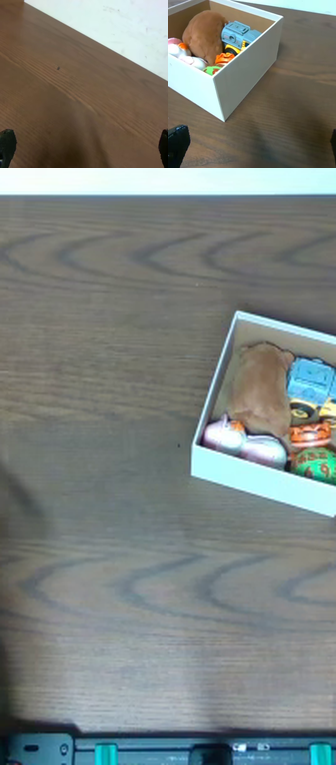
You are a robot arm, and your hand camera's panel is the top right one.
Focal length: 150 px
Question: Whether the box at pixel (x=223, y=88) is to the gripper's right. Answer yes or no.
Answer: No

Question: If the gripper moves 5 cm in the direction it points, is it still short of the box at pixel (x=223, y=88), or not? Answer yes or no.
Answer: Yes

